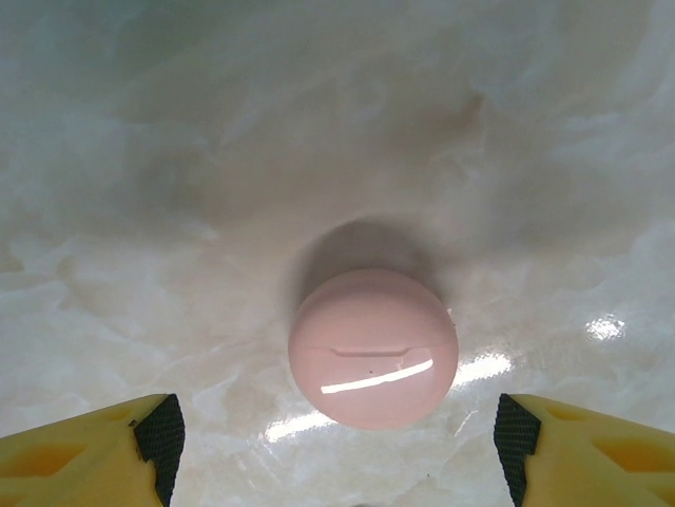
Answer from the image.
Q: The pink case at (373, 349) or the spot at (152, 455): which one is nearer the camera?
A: It's the spot at (152, 455).
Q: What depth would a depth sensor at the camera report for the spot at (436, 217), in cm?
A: Estimated at 12.1 centimeters.
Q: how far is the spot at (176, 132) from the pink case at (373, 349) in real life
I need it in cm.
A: Around 8.4 centimeters.
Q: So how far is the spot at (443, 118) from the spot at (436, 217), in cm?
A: Looks like 2.7 centimeters.
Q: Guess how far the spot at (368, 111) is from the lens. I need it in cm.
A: Roughly 11.4 centimeters.
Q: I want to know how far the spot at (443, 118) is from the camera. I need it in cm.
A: The camera is 11.3 centimeters from the spot at (443, 118).
